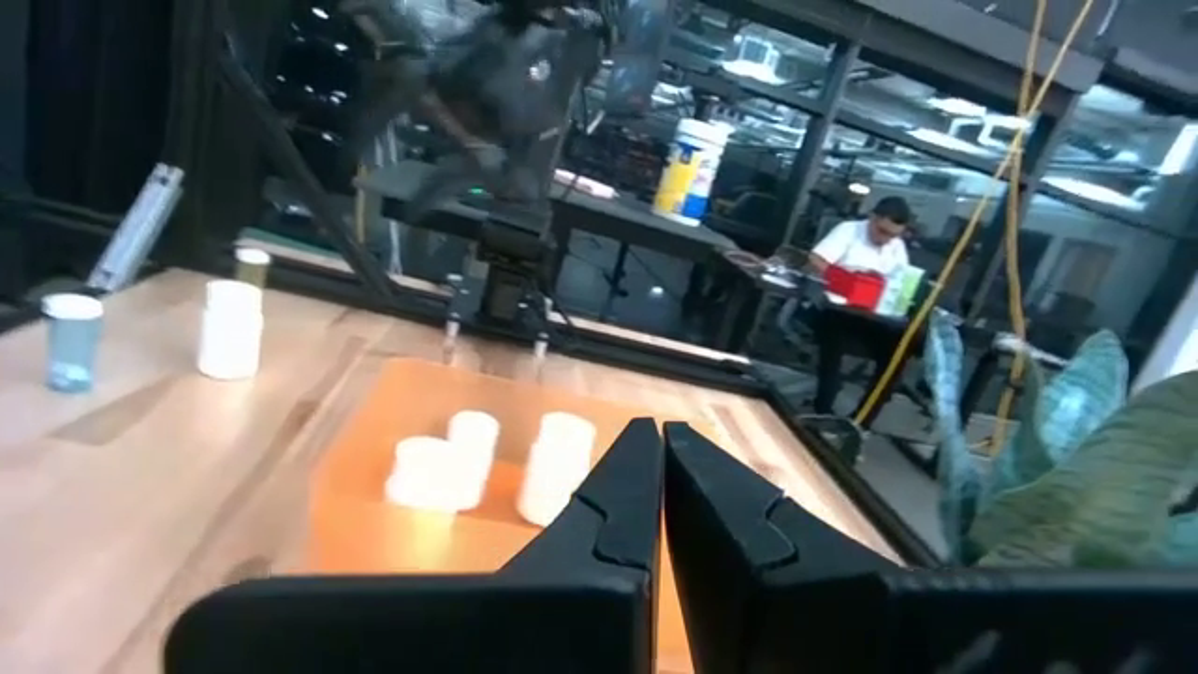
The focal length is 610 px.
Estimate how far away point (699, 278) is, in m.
3.456
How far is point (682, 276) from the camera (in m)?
3.469
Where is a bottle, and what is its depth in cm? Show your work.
Position in the image: (231, 324)
Edges: (226, 378), (236, 281)
Apparent size = √((236 − 226)² + (378 − 281)²) = 98 px
Physical size ≈ 7.8 cm
Distance = focal length × physical size ÷ apparent size = 610 × 7.8 ÷ 98 = 48.6 cm
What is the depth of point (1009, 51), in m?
3.462
